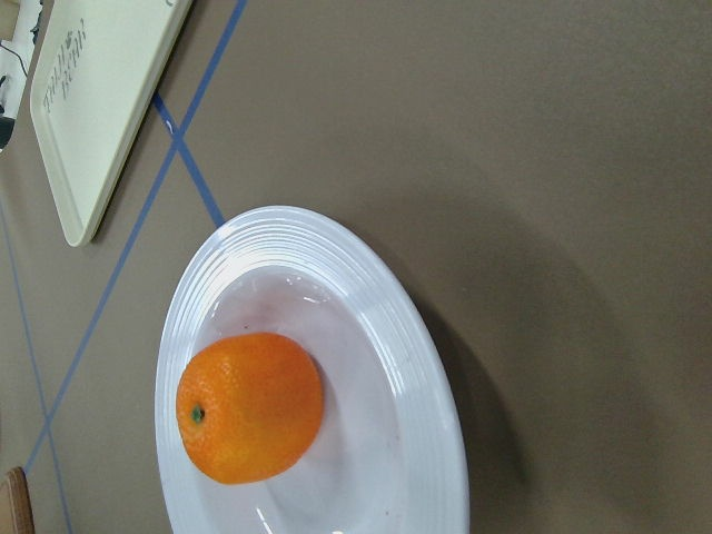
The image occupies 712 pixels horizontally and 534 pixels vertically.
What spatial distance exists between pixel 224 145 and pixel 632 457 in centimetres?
28.8

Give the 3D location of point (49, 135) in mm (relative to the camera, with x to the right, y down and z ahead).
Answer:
(-354, -150, 590)

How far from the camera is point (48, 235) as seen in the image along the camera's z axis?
1.960ft

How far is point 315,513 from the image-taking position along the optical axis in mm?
253

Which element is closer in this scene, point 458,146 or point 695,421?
point 695,421

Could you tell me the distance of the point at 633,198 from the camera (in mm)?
170

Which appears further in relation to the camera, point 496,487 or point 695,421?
point 496,487

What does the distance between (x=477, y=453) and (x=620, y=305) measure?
3.22 inches

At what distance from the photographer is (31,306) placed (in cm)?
63.6

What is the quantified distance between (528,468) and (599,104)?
0.135 metres

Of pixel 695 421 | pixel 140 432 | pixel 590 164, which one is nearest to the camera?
pixel 695 421

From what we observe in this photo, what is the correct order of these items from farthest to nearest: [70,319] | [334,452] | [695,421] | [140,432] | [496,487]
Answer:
[70,319]
[140,432]
[334,452]
[496,487]
[695,421]

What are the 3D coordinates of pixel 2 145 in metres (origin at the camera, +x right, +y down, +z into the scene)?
(-0.787, -0.267, 1.137)

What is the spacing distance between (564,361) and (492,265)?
0.148 feet

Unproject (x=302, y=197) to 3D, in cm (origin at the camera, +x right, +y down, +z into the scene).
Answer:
(-3.1, -3.8, 28.7)

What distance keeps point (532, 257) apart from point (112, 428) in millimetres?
416

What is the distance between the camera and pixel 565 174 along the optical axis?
186mm

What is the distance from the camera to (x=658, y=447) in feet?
0.537

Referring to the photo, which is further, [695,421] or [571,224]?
[571,224]

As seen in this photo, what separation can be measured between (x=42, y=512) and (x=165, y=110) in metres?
0.498

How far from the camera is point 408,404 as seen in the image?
189 mm

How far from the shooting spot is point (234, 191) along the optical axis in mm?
333

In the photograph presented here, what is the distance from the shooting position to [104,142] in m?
0.481
